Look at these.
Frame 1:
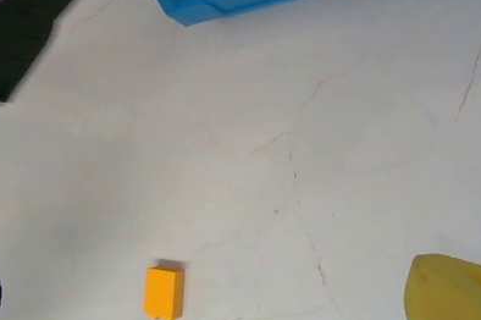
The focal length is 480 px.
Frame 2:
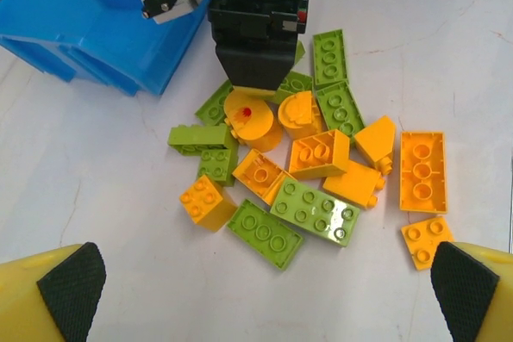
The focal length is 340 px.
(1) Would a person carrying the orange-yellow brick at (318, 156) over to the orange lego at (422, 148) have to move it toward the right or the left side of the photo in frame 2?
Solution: Right
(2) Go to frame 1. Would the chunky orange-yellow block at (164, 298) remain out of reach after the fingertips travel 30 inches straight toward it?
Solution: No
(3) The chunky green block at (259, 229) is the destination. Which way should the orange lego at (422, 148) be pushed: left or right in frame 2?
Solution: Left
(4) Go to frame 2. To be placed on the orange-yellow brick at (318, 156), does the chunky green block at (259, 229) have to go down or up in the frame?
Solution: Up
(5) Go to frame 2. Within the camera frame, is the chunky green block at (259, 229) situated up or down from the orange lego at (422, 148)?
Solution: Down
